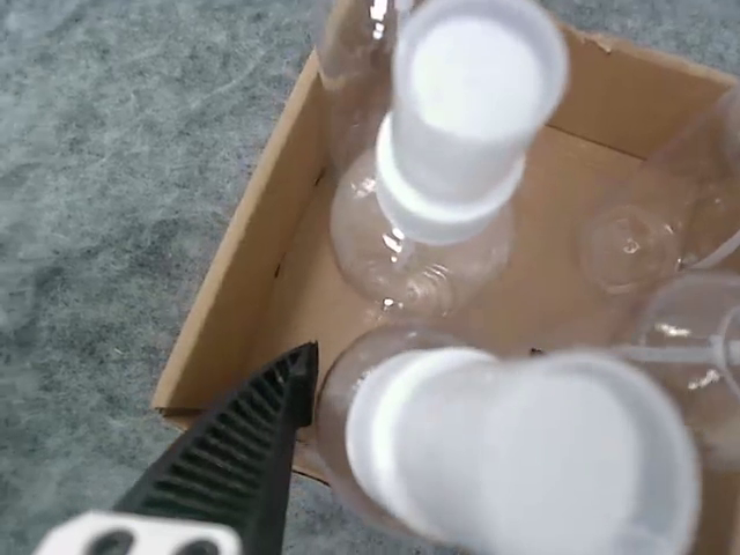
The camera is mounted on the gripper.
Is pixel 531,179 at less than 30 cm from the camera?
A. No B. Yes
B
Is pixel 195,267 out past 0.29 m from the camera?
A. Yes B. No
B
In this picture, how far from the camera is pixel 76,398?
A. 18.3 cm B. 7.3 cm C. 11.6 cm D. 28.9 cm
A
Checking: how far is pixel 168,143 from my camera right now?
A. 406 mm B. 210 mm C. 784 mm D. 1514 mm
B
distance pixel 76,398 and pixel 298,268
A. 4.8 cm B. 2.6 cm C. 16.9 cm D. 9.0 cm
D
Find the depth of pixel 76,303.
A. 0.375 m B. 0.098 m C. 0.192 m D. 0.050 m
C
